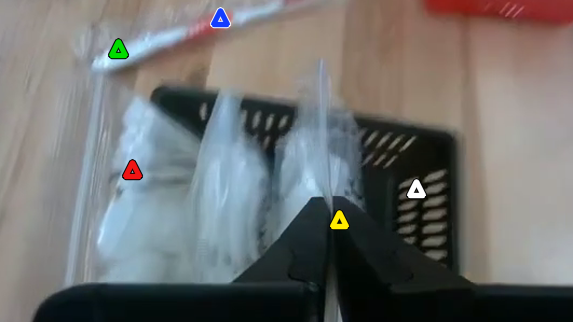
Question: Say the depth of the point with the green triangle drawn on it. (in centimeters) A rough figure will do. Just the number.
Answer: 23

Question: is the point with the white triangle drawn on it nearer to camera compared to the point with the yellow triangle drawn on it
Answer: no

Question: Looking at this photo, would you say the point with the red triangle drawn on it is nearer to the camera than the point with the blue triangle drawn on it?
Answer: yes

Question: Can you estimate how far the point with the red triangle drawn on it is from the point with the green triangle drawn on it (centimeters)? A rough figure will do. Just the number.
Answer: 12

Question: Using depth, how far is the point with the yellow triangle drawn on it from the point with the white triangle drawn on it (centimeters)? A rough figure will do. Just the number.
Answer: 12

